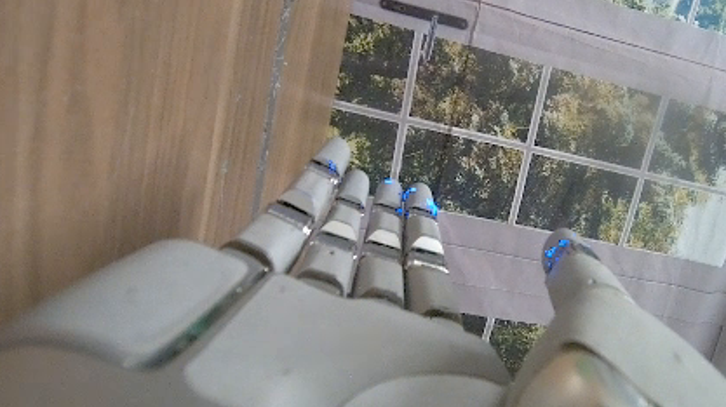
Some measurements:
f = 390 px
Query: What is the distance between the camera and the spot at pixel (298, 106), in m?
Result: 0.404m
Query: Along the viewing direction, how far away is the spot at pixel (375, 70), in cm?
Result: 56.3cm
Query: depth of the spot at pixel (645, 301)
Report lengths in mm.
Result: 585mm
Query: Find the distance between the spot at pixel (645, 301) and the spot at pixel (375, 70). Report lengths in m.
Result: 0.570m
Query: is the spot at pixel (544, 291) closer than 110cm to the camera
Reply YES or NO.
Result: YES
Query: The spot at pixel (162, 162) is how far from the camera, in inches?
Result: 8.1in
